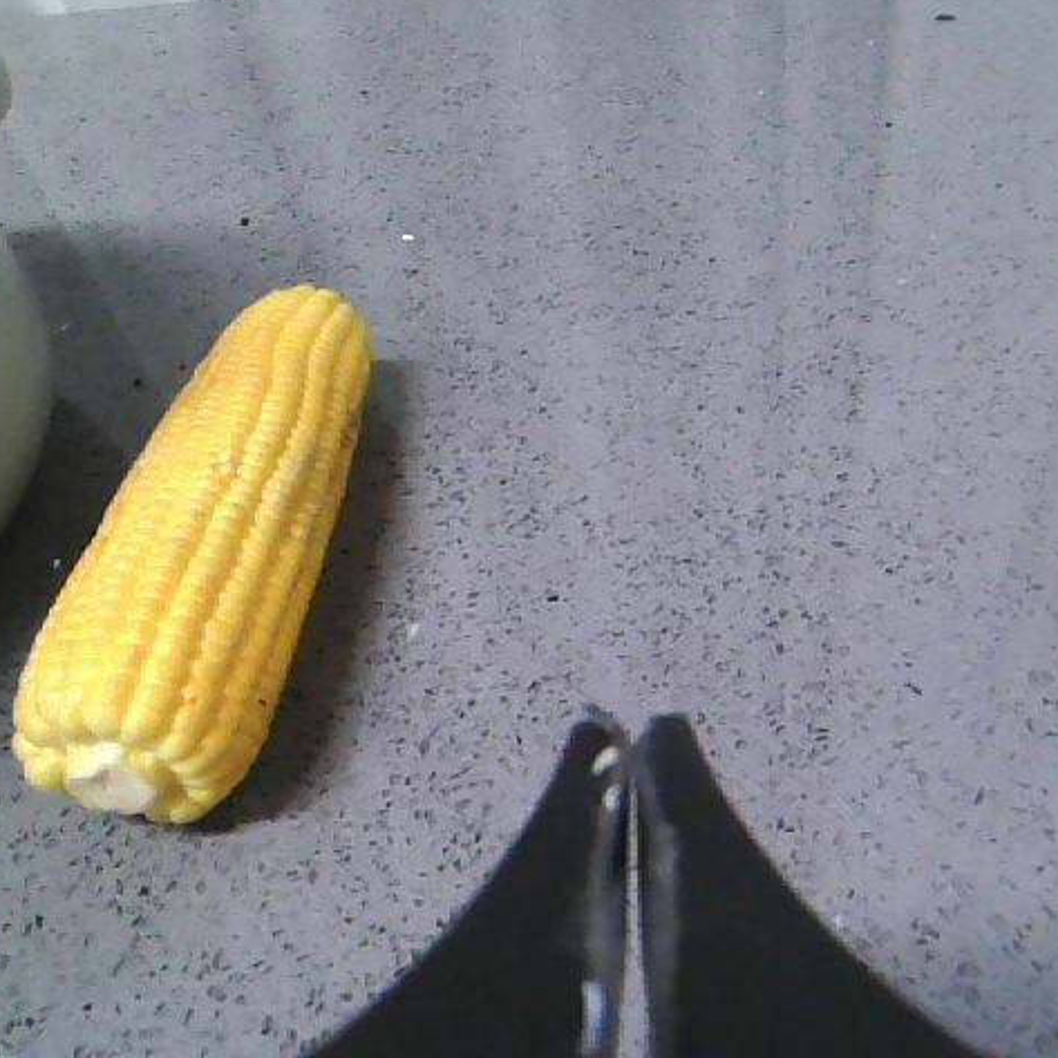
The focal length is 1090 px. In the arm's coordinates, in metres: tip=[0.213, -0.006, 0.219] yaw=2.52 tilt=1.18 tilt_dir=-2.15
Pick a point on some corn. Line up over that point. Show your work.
Corn: at (159, 660)
Spot straight below the gripper: below the picture
Offset right in the picture ≈ -0.098 m
Offset up in the picture ≈ 0.075 m
Picture right, in the arm's axes = (cos(yaw), sin(yaw)) = (cos(2.52), sin(2.52)) = (-0.813, 0.582)
Picture up, in the arm's axes = (-sin(yaw), cos(yaw)) = (-0.582, -0.813)
Move = offset right × picture right + offset up × picture up = -0.098 × (-0.813, 0.582) + 0.075 × (-0.582, -0.813) = (0.036, -0.118) m
New position = tip + move = (0.213, -0.006) + (0.036, -0.118) = (0.249, -0.124) m
Distance to move = √(0.036² + (-0.118)²) = 0.123 m
Already lined up (within 0.02 m)? 0.123 ≥ 0.02, so no
